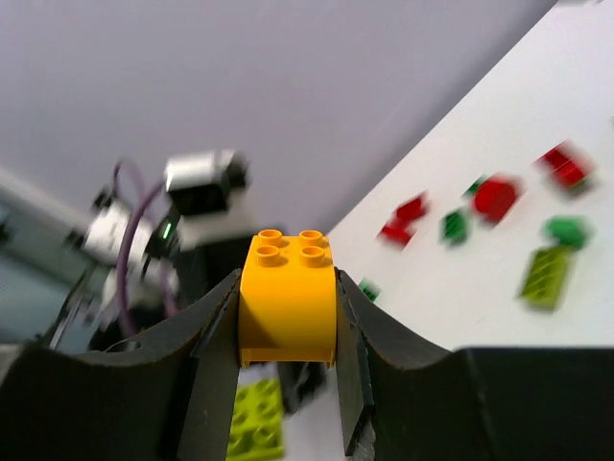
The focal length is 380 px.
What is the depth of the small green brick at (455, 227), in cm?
54.7
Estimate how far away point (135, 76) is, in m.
0.728
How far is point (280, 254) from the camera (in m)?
0.137
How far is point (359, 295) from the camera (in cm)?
11.5
